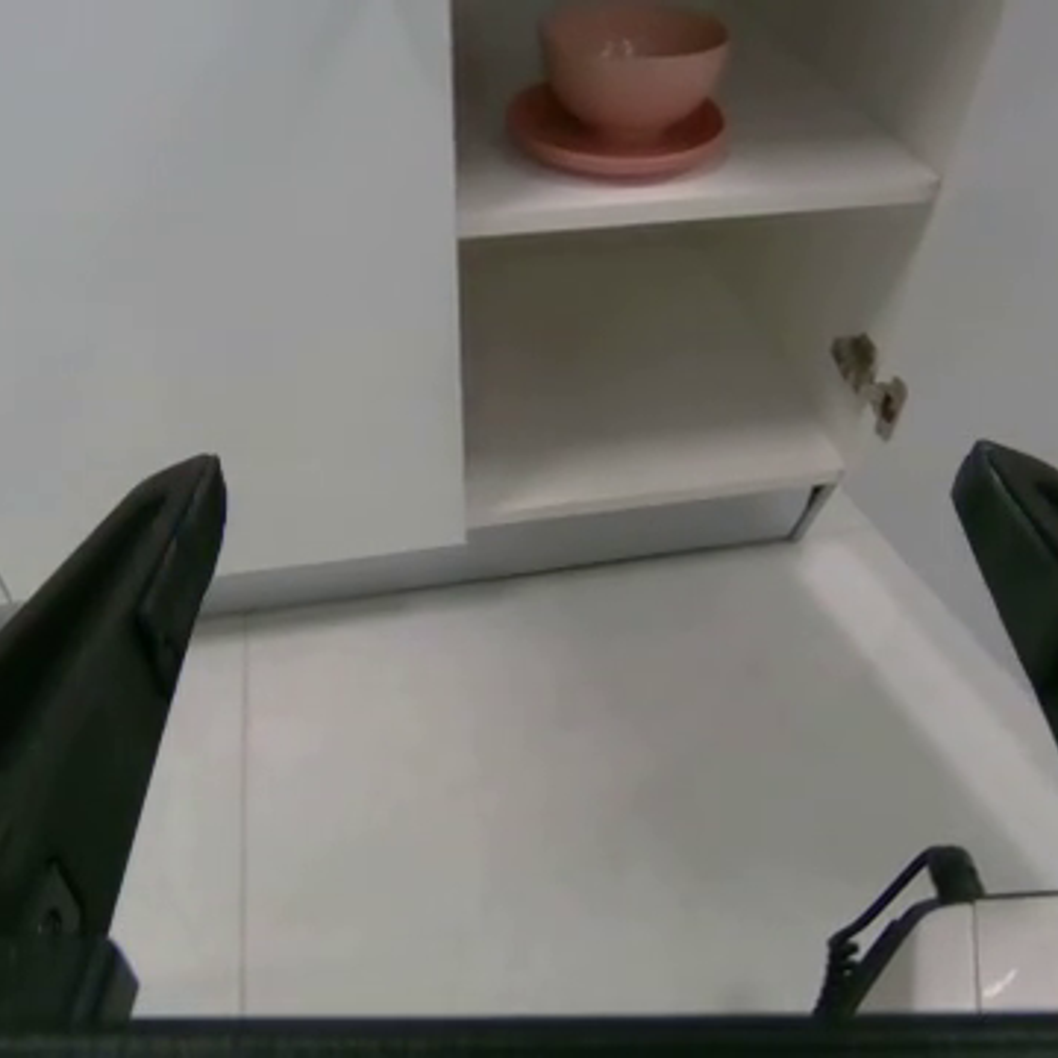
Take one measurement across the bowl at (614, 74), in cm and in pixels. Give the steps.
Physical span ≈ 12.7 cm
Edges: (548, 74), (718, 74)
Span in pixels = 718 − 548 = 170 px
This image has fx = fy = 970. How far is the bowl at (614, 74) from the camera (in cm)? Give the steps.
Depth = focal length × physical span ÷ span in pixels = 970 × 12.7 ÷ 170 = 72.5 cm
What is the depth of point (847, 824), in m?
0.799
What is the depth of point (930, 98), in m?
0.718
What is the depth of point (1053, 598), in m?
0.107
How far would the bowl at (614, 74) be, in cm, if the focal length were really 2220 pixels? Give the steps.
Depth = focal length × physical span ÷ span in pixels = 2220 × 12.7 ÷ 170 = 165.8 cm
